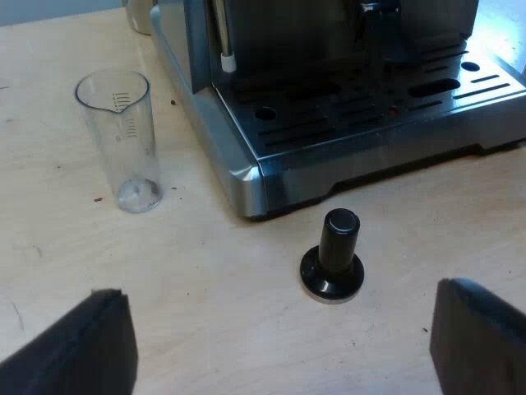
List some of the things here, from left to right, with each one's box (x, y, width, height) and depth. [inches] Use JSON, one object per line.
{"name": "clear plastic measuring cup", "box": [76, 70, 86, 143], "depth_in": 15.3}
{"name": "silver espresso machine", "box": [150, 0, 376, 218], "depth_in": 17.7}
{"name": "black coffee tamper", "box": [300, 208, 64, 93], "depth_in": 14.4}

